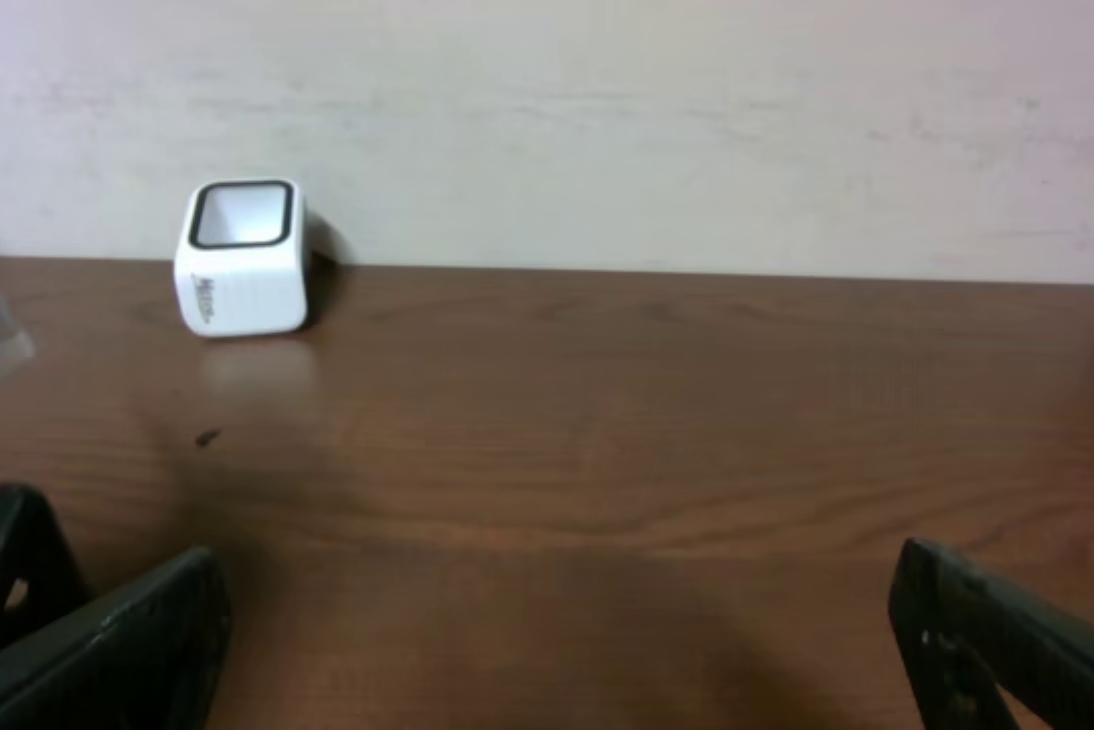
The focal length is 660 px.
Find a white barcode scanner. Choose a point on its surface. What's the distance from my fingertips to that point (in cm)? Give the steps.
Where the fingertips would meet: pixel (547, 604), depth ≈ 9.5 cm
White barcode scanner: pixel (242, 246), depth ≈ 47.6 cm
Forward = object depth − fingertip depth = 47.6 − 9.5 = 38.1 cm
Right of the fingertips ≈ -22.3 cm
Down from the fingertips ≈ -11.9 cm
Total distance = √(forward² + right² + down²) = √(38.1² + (-22.3)² + (-11.9)²) = 45.7 cm
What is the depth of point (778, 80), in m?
0.528
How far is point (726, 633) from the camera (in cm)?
27.8
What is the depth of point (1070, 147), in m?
0.549
